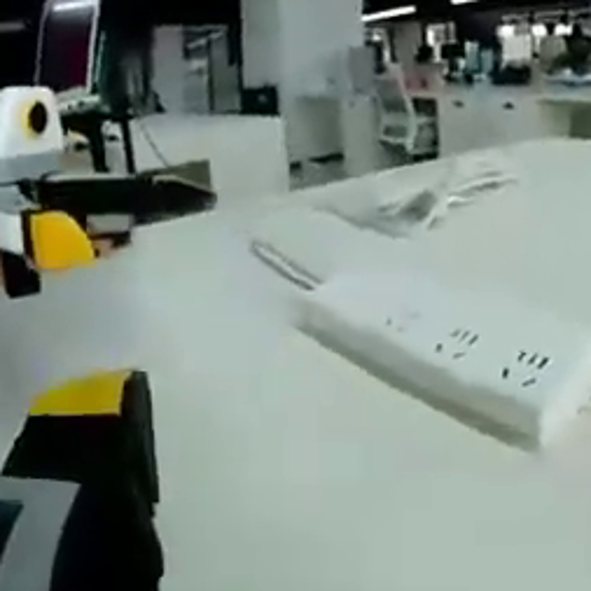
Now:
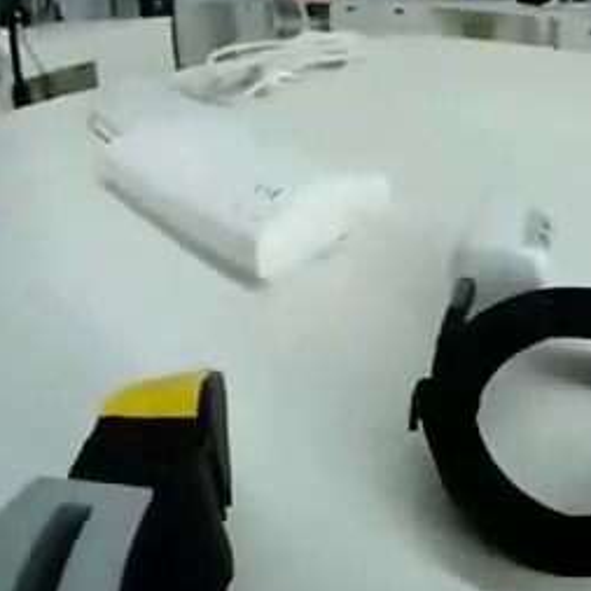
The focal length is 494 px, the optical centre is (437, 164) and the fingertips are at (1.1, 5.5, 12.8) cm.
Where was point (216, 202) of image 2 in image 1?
[478, 369]
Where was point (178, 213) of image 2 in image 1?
[430, 378]
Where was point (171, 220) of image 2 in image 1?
[417, 382]
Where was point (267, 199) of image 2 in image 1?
[535, 367]
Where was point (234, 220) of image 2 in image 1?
[508, 390]
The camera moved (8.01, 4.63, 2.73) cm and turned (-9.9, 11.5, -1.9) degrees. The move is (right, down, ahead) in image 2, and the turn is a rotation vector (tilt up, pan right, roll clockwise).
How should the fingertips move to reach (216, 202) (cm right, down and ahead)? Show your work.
Match in image 1: (478, 369)
Lens distortion: too large to triangulate
Depth ≈ 23.5 cm
Right of the camera ≈ -11.4 cm
Down from the camera ≈ 2.0 cm
From the fingertips = (right, down, depth) - fingertips = (-11.4, 2.0, 23.5) - (1.1, 5.5, 12.8) = (-12.5, -3.5, 10.7) cm
Between the fingers? no
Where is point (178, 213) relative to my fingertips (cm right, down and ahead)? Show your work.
Match in image 1: (430, 378)
Lens distortion: too large to triangulate
Depth ≈ 24.6 cm
Right of the camera ≈ -14.4 cm
Down from the camera ≈ 2.8 cm
From the fingertips = (right, down, depth) - fingertips = (-14.4, 2.8, 24.6) - (1.1, 5.5, 12.8) = (-15.5, -2.7, 11.8) cm
Between the fingers? no
